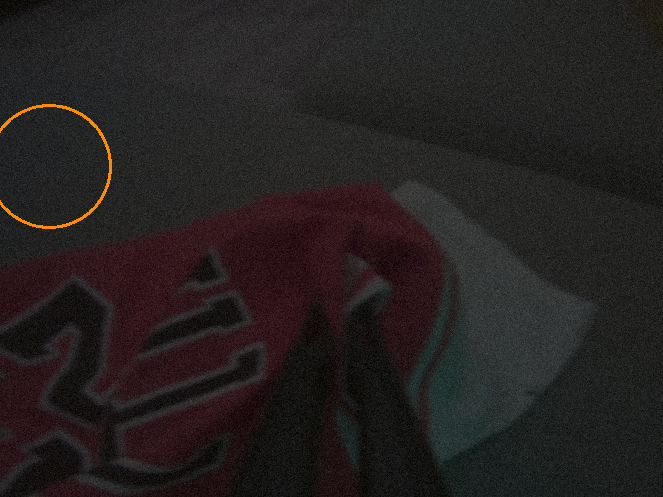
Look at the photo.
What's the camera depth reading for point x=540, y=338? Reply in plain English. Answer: Roughly 15.6 cm.
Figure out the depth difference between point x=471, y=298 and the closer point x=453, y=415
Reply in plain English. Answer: Around 4.2 cm, I think.
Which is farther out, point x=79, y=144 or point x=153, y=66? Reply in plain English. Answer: It's point x=153, y=66.
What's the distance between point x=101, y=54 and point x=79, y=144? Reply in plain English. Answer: About 141.3 cm.
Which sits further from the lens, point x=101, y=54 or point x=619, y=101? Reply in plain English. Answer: Point x=101, y=54 is more distant.
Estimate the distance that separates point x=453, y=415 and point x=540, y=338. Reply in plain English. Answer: Straight line: 6.3 cm.
